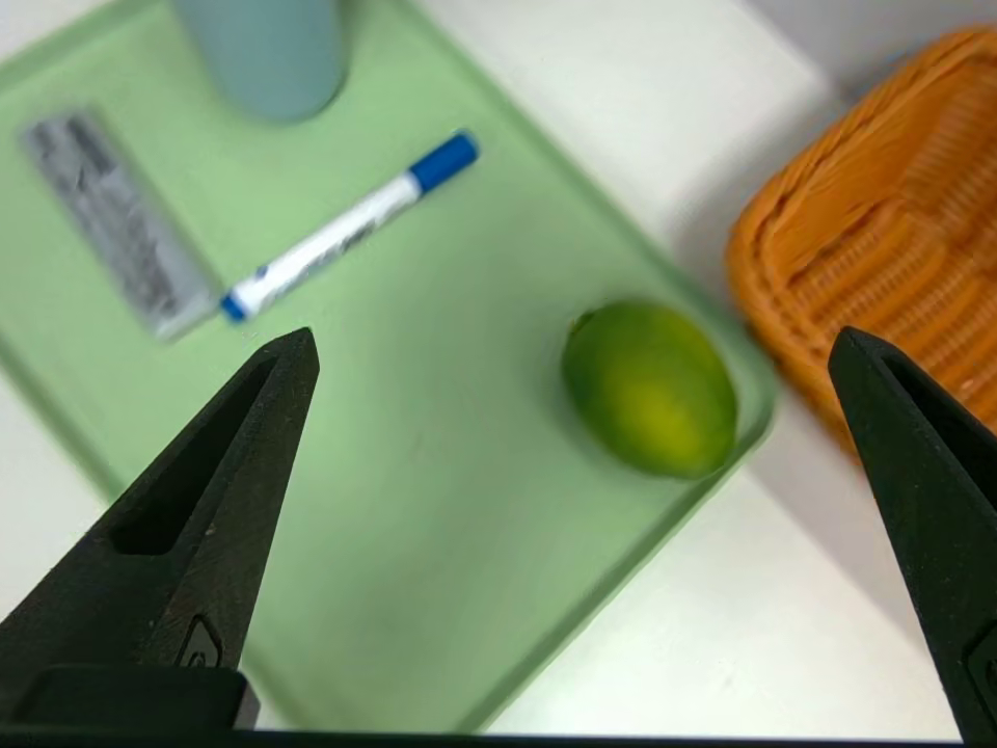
Q1. Suppose someone rolled the blue-grey cup directly at the lime. Would it head toward the left or right of the photo?
A1. right

Q2. Would the blue-grey cup get closer to the centre if the camera's view shifted right?
A2. no

Q3. Taking image rows numbered from the bottom, is the row of the lime minus the row of the blue-grey cup negative or positive?
A3. negative

